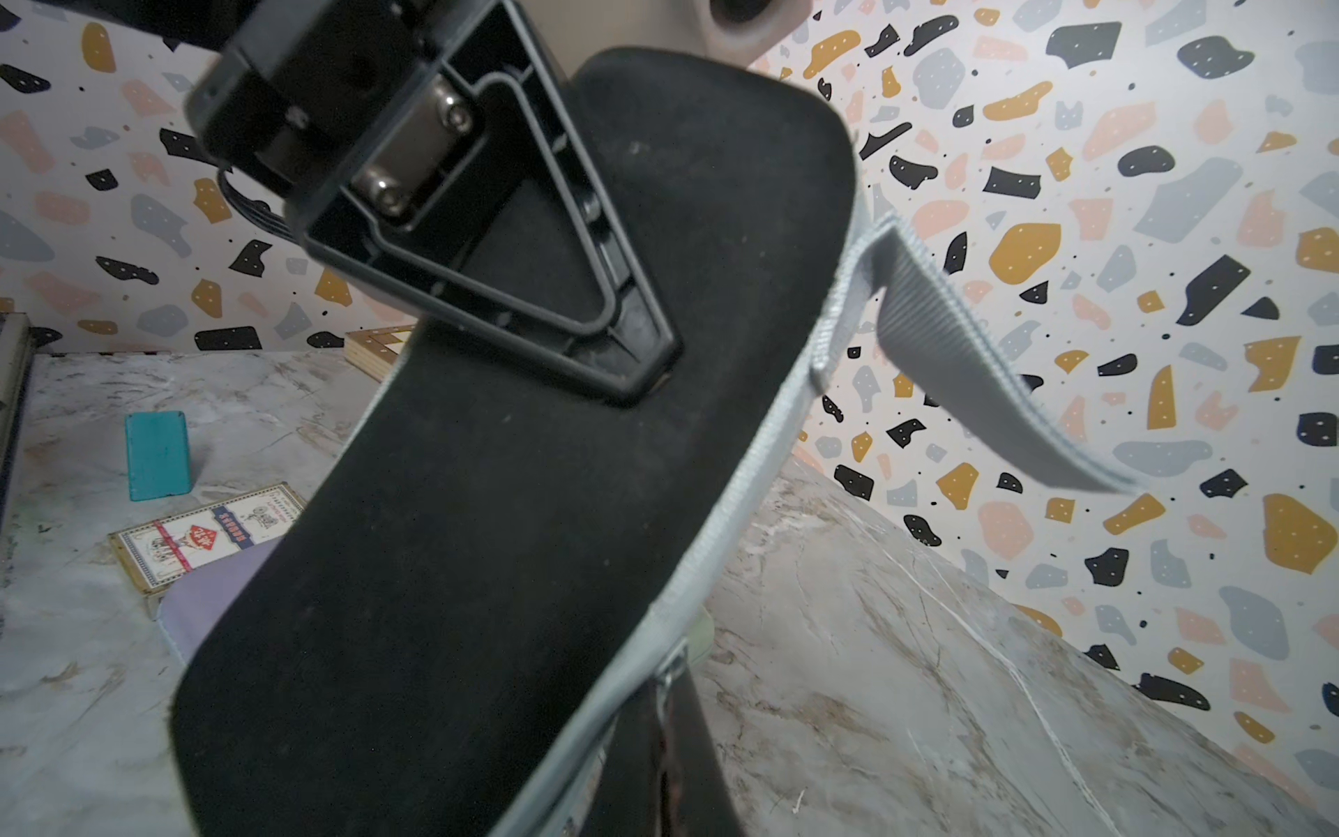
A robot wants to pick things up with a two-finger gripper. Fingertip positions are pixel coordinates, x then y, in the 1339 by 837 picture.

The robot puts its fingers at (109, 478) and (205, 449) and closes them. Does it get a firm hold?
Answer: Yes

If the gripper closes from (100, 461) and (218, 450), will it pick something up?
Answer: Yes

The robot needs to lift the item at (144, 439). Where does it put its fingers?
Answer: [[106, 470], [211, 460]]

